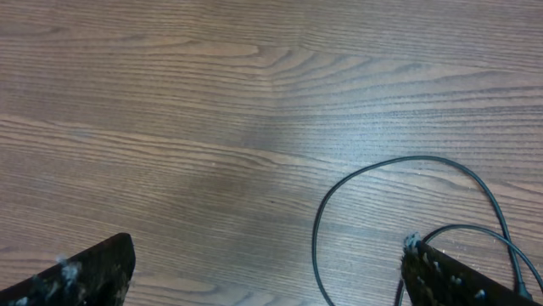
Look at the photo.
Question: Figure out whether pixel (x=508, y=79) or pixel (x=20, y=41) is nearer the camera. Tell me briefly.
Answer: Pixel (x=508, y=79) is the nearer one.

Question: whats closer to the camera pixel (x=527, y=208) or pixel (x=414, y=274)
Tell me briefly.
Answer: Pixel (x=414, y=274) is nearer.

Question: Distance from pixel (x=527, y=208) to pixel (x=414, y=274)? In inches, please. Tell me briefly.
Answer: Estimated: 12.0 inches.

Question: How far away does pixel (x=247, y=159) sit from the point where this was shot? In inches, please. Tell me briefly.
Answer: About 12.7 inches.

